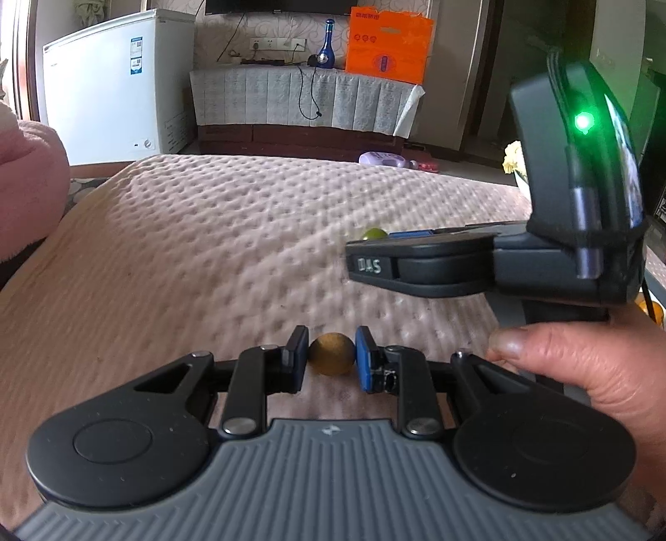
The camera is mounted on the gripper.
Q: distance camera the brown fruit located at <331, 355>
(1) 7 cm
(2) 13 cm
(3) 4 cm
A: (2) 13 cm
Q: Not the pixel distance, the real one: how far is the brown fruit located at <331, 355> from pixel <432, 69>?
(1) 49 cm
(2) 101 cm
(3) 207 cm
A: (3) 207 cm
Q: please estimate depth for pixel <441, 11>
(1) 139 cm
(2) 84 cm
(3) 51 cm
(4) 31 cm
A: (1) 139 cm
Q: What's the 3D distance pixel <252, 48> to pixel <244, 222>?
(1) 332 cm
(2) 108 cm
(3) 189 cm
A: (3) 189 cm
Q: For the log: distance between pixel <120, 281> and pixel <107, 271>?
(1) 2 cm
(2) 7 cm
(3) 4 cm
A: (1) 2 cm
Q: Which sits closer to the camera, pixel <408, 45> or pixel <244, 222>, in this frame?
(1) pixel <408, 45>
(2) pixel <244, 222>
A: (2) pixel <244, 222>
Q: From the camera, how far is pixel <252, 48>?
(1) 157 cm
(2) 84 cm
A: (1) 157 cm
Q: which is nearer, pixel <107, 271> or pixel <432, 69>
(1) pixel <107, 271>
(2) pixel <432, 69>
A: (1) pixel <107, 271>
